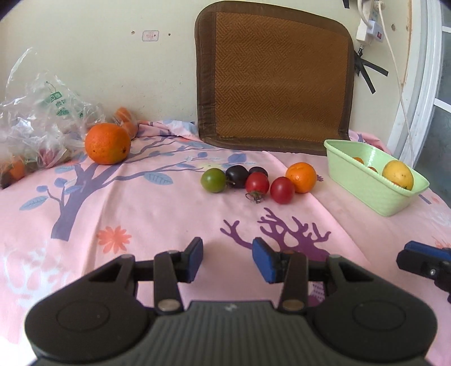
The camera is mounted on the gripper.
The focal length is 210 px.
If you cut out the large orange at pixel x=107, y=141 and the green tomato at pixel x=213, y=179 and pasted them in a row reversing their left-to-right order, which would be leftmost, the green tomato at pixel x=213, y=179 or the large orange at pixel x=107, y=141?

the green tomato

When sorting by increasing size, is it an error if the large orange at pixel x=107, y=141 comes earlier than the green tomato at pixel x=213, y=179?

yes

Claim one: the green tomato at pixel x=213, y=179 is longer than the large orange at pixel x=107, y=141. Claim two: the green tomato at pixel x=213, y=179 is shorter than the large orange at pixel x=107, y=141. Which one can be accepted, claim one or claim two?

claim two

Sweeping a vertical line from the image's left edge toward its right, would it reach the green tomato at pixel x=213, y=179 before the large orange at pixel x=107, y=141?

no

